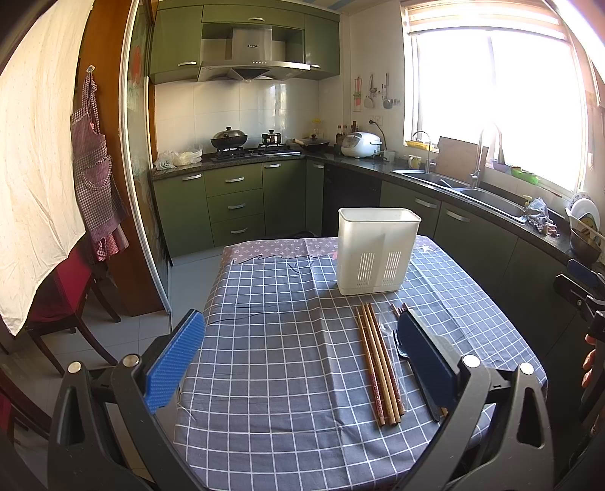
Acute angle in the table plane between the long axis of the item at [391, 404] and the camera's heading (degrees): 1 degree
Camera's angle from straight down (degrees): 62 degrees
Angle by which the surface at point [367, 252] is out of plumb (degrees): 3 degrees
